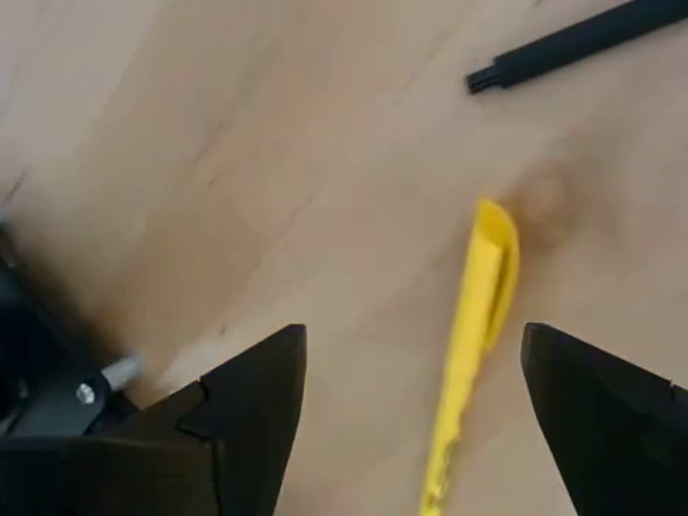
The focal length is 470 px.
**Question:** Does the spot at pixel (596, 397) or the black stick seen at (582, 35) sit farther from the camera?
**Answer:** The black stick seen at (582, 35) is further.

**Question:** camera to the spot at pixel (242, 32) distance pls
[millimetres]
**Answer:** It's about 160 mm away.

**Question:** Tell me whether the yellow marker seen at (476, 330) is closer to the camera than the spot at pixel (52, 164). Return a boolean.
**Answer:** true

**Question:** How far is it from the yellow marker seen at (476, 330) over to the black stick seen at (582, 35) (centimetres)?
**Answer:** About 8.9 cm, straight-line.

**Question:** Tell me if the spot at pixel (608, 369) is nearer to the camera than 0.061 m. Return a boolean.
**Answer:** false

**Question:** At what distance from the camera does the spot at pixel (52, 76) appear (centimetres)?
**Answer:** It's 19.2 cm away.

